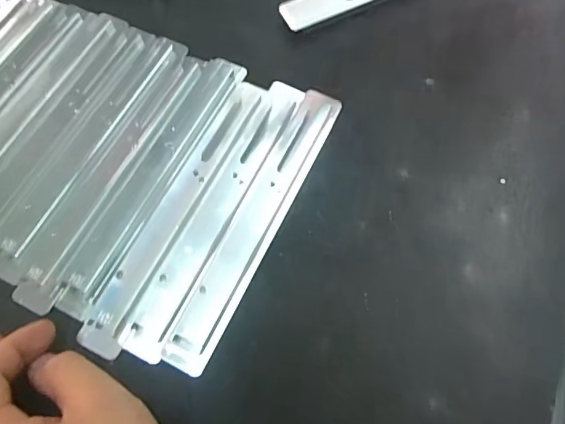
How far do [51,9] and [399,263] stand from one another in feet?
1.070

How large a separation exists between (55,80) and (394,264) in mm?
273

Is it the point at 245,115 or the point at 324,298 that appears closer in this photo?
the point at 324,298

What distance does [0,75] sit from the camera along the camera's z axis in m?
0.331

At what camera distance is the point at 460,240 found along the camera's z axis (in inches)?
11.64

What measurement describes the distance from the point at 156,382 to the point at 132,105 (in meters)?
0.188

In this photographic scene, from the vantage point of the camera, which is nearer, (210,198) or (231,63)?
(210,198)

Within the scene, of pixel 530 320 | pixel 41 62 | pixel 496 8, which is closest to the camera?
pixel 530 320

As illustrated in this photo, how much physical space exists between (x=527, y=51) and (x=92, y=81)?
331 mm

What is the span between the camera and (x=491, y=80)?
0.345 metres

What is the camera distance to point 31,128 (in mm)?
315

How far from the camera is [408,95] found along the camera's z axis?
337 millimetres

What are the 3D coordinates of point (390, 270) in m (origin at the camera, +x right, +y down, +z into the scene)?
(0.069, 0.038, 0.294)

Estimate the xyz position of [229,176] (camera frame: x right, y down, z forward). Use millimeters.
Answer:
(-35, -23, 302)

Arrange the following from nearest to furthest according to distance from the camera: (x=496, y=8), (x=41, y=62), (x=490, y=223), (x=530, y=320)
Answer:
1. (x=530, y=320)
2. (x=490, y=223)
3. (x=41, y=62)
4. (x=496, y=8)

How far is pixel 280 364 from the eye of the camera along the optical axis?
0.276 m

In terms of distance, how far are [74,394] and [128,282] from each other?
0.236ft

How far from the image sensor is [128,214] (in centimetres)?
29.6

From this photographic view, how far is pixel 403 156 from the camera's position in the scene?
31.9 centimetres

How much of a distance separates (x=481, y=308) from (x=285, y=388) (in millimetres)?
128

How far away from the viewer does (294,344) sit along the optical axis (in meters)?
0.280

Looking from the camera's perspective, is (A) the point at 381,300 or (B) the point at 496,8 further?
(B) the point at 496,8

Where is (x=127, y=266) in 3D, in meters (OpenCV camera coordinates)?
(-0.095, 0.033, 0.280)
